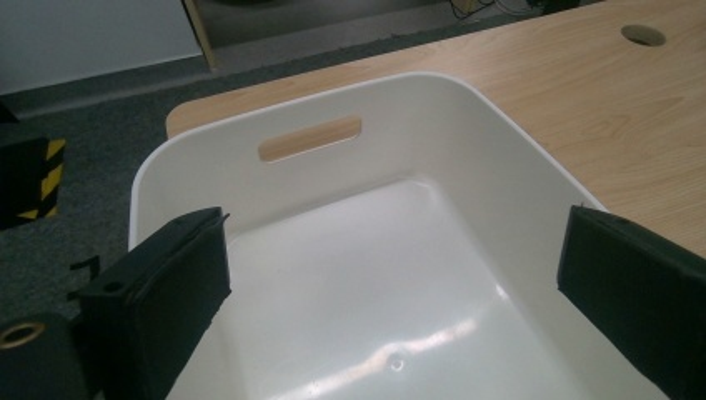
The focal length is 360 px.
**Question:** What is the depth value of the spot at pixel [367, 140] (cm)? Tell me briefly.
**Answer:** Along the camera's viewing axis, the spot at pixel [367, 140] is 25.9 centimeters out.

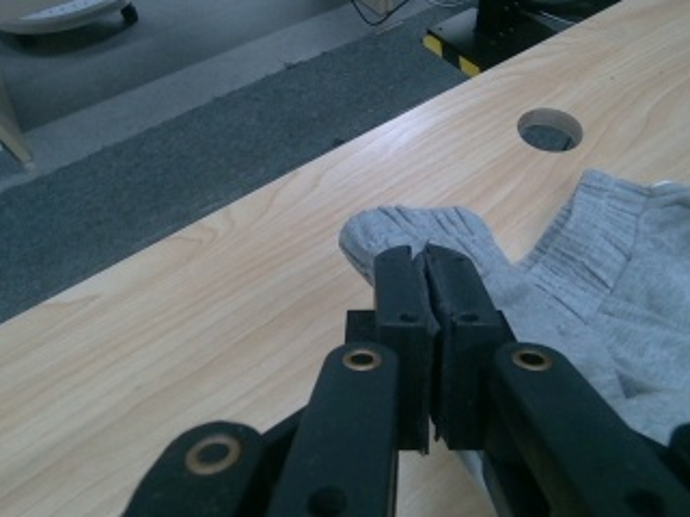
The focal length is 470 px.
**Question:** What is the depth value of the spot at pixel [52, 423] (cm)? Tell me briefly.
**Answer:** Along the camera's viewing axis, the spot at pixel [52, 423] is 25.9 centimeters out.

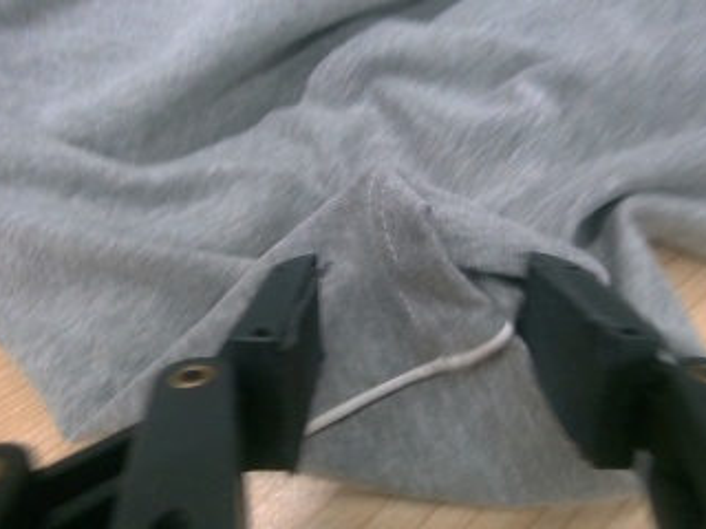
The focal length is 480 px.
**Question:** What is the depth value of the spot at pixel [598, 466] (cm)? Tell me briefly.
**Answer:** Along the camera's viewing axis, the spot at pixel [598, 466] is 7.2 centimeters out.

